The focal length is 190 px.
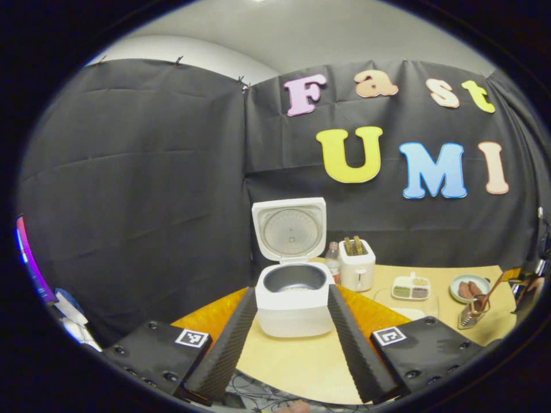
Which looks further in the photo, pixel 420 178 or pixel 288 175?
pixel 288 175

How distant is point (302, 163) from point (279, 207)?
0.536 meters

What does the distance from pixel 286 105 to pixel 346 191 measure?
2.488ft

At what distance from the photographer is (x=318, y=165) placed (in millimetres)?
985

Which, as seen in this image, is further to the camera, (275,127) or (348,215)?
(275,127)

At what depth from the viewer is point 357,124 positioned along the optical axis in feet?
2.695

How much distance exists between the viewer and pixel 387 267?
2.458 ft

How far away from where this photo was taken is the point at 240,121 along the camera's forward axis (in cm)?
120.1

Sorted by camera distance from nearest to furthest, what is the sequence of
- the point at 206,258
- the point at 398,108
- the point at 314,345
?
the point at 314,345 → the point at 398,108 → the point at 206,258

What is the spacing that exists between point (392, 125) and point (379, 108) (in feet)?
0.441

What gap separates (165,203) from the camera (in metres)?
0.807

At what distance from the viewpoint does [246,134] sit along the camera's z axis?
125.0 centimetres

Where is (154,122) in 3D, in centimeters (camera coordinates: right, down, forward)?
(-65.6, -50.2, 71.2)

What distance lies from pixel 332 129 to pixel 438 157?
2.017 ft

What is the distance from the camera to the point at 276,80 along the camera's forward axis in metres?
1.070

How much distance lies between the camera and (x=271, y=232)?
65.7 centimetres

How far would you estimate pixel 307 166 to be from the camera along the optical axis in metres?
1.028

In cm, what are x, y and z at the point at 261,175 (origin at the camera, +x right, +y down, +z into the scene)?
(-9.6, -23.4, 121.3)

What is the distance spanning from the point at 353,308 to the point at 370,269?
2.047ft

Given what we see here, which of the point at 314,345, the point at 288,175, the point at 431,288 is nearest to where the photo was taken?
the point at 314,345

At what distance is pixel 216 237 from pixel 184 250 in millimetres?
221

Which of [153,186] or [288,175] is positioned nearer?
[153,186]

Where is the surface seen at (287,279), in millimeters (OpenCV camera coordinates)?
(41, 319, 657)
